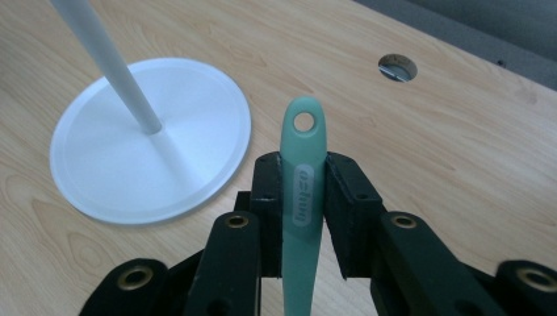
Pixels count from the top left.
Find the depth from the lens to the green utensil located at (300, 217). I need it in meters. 0.108 meters
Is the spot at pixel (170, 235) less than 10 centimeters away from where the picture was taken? No
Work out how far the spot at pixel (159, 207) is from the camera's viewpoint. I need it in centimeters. 26.0 centimeters
